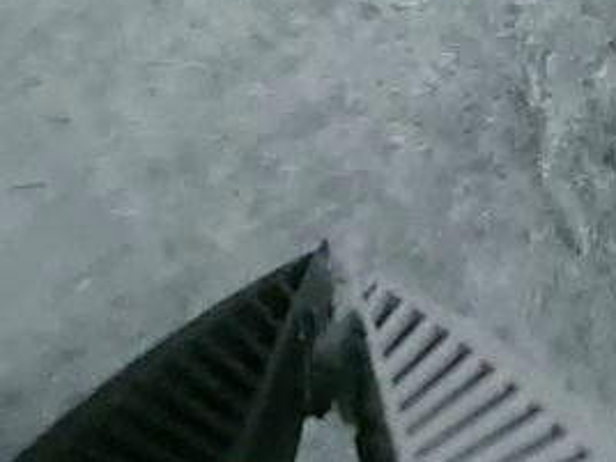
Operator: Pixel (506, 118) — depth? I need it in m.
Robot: It's 0.258 metres away.
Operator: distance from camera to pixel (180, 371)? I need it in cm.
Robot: It's roughly 11.0 centimetres from the lens.
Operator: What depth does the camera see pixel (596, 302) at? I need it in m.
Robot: It's roughly 0.233 metres from the lens.
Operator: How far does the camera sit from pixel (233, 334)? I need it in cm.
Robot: It's 11.6 centimetres away.
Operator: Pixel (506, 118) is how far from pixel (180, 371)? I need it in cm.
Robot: That's roughly 16.6 centimetres.
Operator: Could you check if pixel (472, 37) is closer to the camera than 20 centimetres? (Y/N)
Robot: N.
